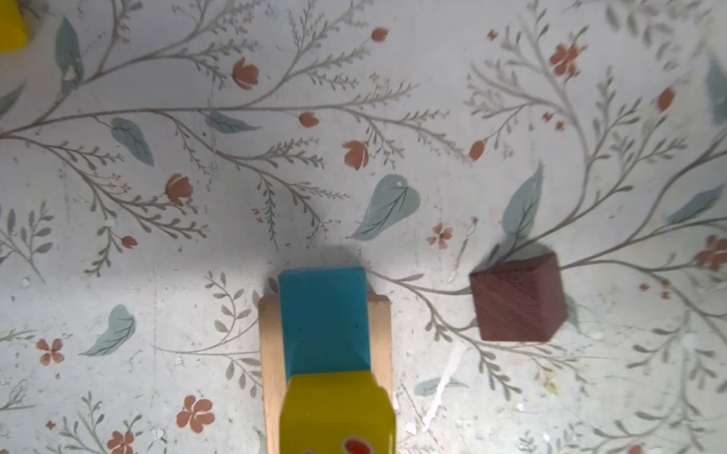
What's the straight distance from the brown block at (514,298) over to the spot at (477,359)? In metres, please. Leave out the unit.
0.033
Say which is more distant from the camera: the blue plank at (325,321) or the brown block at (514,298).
brown block
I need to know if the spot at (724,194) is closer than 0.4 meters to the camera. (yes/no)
Yes.
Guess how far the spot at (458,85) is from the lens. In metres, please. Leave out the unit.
0.183
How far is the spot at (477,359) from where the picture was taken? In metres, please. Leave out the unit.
0.183
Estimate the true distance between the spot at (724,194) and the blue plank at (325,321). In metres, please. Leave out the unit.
0.188
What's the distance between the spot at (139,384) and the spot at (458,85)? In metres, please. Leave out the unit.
0.186
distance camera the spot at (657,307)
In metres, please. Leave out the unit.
0.191
